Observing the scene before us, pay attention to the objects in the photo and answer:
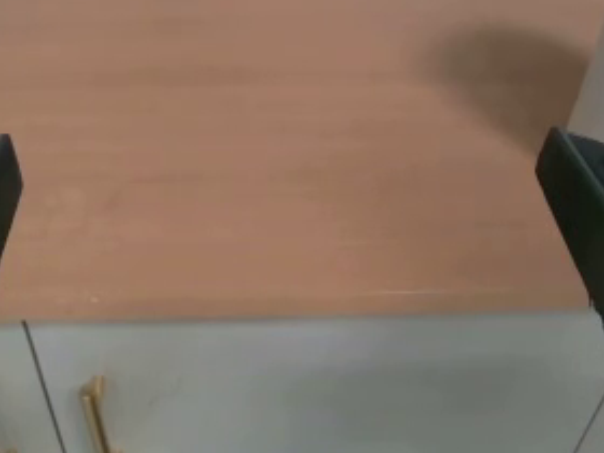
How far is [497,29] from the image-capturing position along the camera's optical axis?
0.683m

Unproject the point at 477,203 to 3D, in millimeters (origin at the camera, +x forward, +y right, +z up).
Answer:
(483, 118, 16)

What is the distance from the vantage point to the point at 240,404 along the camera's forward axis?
19.18 inches

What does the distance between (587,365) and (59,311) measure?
13.96 inches

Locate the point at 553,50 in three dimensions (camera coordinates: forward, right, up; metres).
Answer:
(0.656, 0.230, 0.163)

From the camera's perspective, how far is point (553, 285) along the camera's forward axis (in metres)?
0.432

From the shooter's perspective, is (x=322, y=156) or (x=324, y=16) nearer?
(x=322, y=156)

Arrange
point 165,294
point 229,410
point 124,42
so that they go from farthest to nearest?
point 124,42 > point 229,410 > point 165,294

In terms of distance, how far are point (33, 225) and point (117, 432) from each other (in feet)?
0.540

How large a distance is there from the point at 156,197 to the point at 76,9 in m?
0.319

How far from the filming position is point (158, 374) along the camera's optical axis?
44.7 cm

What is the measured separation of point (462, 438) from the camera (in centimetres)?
55.9

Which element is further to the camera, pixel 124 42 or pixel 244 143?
pixel 124 42

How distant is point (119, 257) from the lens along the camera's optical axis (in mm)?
425

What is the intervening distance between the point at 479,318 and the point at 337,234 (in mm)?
100

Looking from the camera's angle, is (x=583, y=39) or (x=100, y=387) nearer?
(x=100, y=387)

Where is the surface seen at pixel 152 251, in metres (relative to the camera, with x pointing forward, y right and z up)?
(0.432, -0.094, -0.016)

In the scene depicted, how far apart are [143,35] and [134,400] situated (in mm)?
348

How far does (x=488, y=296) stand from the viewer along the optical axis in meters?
0.424

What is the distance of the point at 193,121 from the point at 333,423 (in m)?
0.251

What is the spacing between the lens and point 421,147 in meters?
0.529

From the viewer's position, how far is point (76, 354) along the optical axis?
42.1 cm

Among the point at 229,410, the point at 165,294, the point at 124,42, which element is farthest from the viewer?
the point at 124,42
